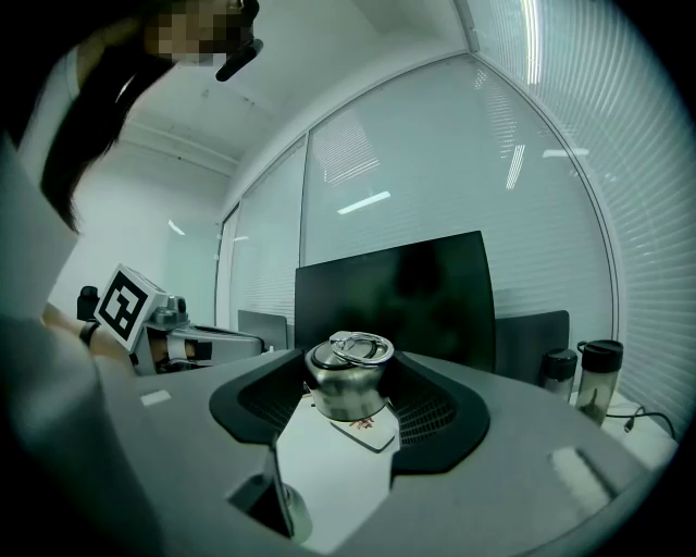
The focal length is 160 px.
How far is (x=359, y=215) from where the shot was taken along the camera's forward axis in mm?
684

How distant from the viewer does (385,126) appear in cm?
65.4

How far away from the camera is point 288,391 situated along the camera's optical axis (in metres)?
0.072

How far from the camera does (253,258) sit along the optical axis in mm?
1233

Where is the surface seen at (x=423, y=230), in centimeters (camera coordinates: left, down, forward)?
(-25.5, -14.3, 52.2)

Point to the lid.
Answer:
(328, 355)

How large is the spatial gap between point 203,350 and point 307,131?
61.03 inches

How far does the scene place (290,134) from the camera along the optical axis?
3.956 ft

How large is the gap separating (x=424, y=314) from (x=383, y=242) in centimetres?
33.4

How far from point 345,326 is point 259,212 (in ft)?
4.420

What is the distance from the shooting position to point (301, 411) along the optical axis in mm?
382

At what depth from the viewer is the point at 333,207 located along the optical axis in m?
0.782

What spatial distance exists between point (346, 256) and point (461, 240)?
0.456 meters

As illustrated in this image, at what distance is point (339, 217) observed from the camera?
0.748 m

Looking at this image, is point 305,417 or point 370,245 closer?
point 305,417

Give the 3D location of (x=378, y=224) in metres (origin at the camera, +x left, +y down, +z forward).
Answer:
(-0.118, -0.187, 0.624)

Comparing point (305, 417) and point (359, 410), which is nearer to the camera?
point (359, 410)
